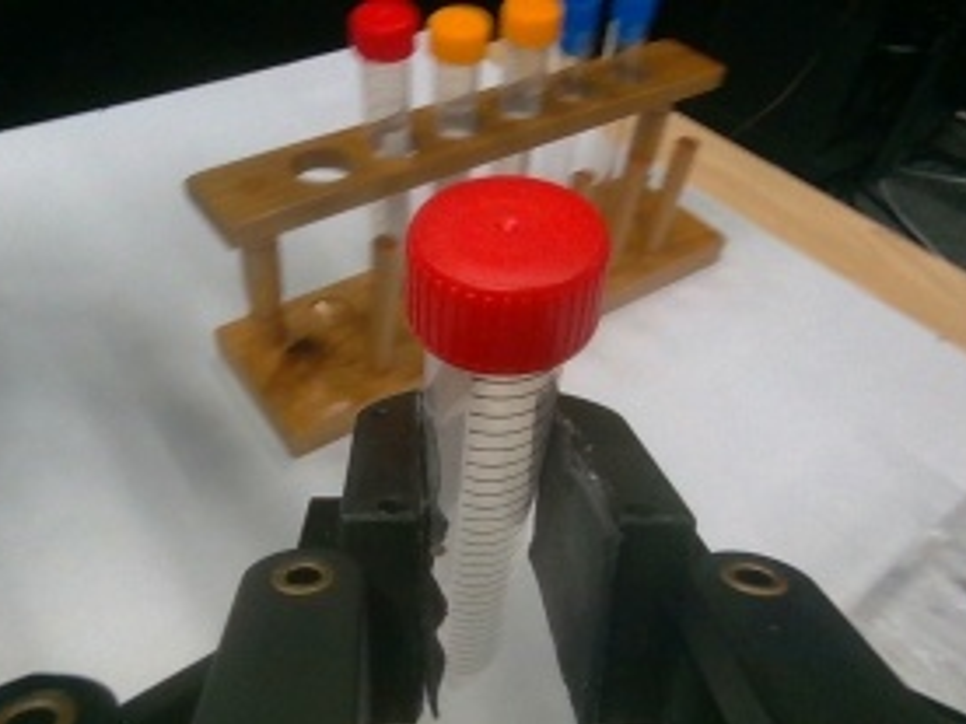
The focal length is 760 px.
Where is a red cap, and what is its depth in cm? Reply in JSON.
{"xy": [505, 239], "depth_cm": 6.5}
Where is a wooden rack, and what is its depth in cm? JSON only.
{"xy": [323, 355], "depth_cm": 30.1}
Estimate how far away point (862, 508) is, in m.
0.281
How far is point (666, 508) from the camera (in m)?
0.070
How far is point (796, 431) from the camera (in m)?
0.306
